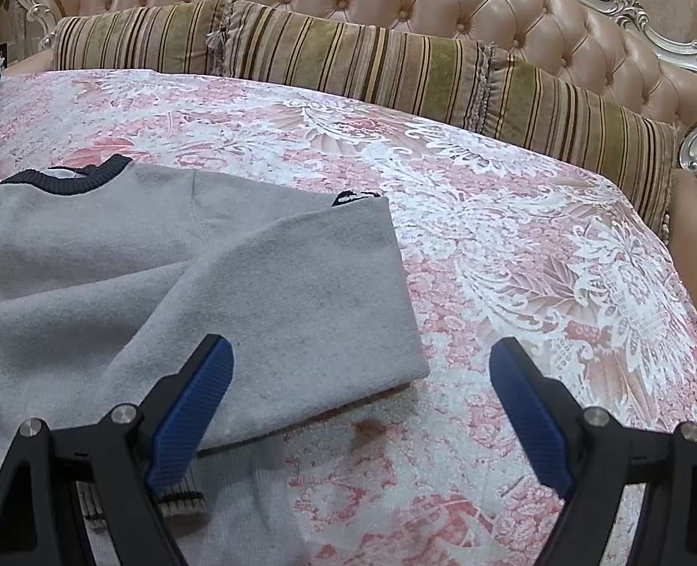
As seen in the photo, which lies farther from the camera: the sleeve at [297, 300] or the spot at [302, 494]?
the sleeve at [297, 300]
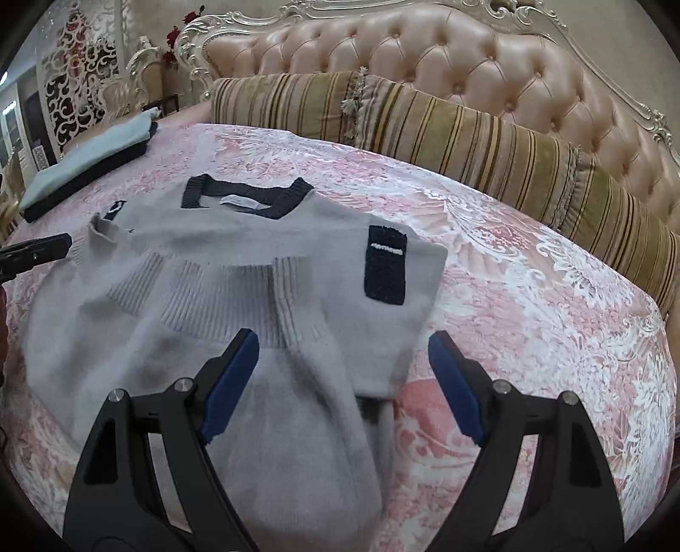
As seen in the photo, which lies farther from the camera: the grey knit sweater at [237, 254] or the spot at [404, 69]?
the spot at [404, 69]
